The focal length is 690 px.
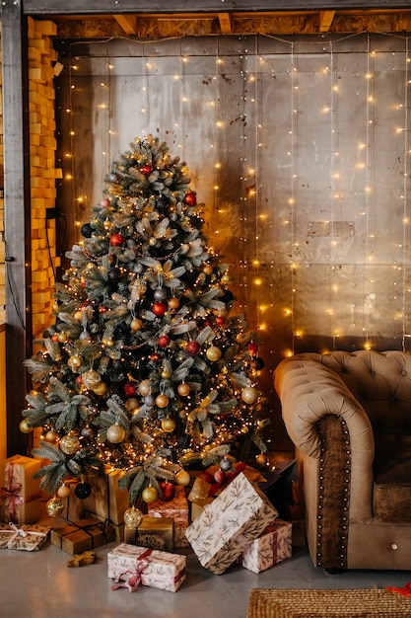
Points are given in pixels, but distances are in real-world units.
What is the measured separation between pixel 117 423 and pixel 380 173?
222 centimetres

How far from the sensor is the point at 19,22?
3.72m

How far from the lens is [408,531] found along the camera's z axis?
2971 mm

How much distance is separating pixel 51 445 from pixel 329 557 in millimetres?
1446

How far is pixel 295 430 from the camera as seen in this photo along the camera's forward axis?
2.97m

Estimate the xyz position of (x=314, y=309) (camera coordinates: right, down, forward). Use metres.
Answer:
(0.69, 0.00, 4.34)

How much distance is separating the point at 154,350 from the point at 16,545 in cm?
114

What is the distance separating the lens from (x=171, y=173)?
354 cm

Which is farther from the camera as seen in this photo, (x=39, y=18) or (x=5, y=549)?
(x=39, y=18)

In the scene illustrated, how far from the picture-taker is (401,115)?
4156 millimetres

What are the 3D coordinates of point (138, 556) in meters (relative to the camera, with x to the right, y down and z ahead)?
(-0.29, 1.08, 3.00)

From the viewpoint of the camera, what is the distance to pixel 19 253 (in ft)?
12.5

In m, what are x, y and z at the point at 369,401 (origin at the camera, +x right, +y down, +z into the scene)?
(0.89, 0.50, 3.75)

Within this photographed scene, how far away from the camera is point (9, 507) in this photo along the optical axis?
141 inches

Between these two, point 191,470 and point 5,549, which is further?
point 191,470

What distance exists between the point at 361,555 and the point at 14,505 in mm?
1756

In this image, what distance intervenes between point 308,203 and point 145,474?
1967mm

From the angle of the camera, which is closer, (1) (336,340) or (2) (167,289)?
(2) (167,289)

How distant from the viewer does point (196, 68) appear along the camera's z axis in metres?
4.23

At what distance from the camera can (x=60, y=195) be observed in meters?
4.39

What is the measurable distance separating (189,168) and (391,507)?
7.77 ft
